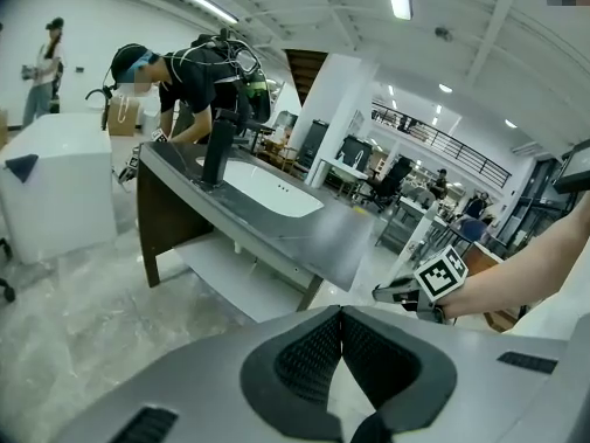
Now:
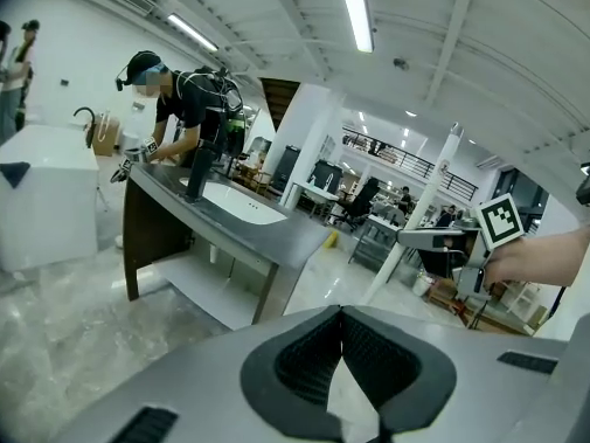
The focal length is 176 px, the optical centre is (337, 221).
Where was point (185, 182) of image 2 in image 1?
[201, 163]
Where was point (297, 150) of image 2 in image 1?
[325, 124]
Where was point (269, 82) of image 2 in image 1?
[294, 53]
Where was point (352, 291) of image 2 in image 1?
[377, 276]
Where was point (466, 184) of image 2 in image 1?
[500, 169]
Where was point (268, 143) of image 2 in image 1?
[294, 117]
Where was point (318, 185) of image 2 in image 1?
[347, 162]
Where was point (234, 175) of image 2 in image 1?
[259, 151]
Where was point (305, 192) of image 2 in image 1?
[333, 169]
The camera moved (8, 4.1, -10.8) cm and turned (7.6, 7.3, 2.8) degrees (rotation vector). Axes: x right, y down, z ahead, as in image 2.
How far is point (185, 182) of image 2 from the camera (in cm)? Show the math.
Match in image 1: (201, 163)
Lens distortion: too large to triangulate
Estimated depth: about 53.8 cm
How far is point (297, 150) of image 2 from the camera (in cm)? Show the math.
Match in image 1: (325, 124)
Lens distortion: too large to triangulate
Estimated depth: about 322.7 cm
